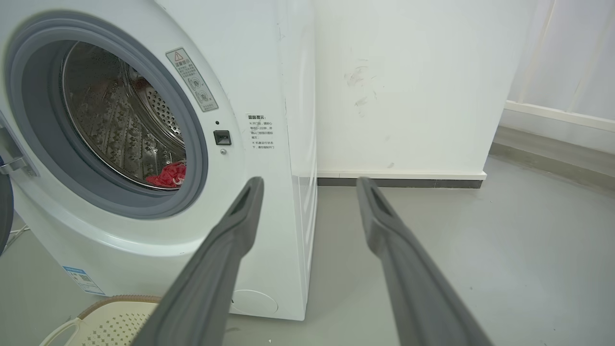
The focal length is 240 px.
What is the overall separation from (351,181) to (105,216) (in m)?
0.852

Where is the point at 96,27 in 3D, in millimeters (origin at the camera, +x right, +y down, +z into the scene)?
(-261, -177, 283)

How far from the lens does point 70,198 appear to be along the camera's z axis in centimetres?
45.6

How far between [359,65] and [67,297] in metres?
1.150

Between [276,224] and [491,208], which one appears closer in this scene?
[276,224]

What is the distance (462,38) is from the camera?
727 millimetres

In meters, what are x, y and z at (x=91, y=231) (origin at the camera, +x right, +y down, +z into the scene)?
(-0.452, 0.132, 0.483)

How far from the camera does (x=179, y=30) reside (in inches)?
10.76

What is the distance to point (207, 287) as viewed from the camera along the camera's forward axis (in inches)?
2.45

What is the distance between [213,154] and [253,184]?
285 millimetres

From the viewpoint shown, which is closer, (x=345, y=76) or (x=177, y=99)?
(x=177, y=99)

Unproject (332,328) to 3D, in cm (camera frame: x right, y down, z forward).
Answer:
(6.5, 38.4, 56.1)

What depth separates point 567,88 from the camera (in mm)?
1104

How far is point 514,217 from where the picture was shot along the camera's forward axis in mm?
847

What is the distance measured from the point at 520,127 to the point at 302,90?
1583mm

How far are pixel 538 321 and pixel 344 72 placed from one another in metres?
0.888

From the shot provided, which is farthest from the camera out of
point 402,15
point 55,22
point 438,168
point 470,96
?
point 438,168

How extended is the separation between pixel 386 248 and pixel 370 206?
0.019 meters

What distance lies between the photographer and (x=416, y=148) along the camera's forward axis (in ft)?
3.068

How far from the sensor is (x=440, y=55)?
763 millimetres

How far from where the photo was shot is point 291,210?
14.85 inches

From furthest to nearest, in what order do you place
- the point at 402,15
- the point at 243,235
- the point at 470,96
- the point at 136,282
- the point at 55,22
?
the point at 470,96 → the point at 402,15 → the point at 136,282 → the point at 55,22 → the point at 243,235
